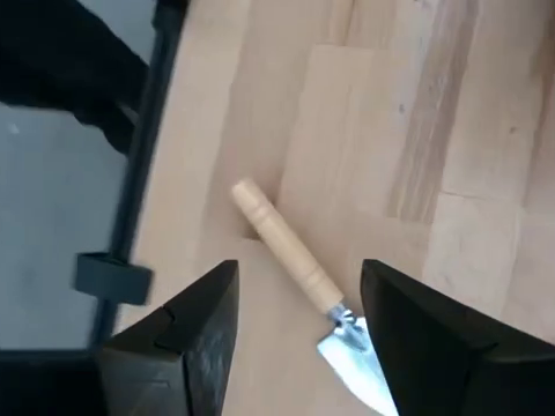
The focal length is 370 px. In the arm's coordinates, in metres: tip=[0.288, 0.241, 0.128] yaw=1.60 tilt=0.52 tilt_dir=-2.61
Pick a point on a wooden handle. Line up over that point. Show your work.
Wooden handle: pixel (300, 264)
Going straight down, the gripper lands at: (334, 257)
Offset right in the image ≈ -0.019 m
Offset up in the image ≈ -0.003 m
Image right, in the arm's axes = (cos(yaw), sin(yaw)) = (cos(1.60), sin(1.60)) = (-0.029, 1.000)
Image up, in the arm's axes = (-sin(yaw), cos(yaw)) = (-1.000, -0.029)
Move = offset right · image right + offset up · image up = -0.019 · (-0.029, 1.000) + (-0.003) · (-1.000, -0.029) = (0.004, -0.019) m
Target = tip + move = (0.288, 0.241) + (0.004, -0.019) = (0.292, 0.222) m
Distance to move = √(0.004² + (-0.019)²) = 0.019 m
Lined up before the move (within 0.02 m)? 0.019 < 0.02, so yes
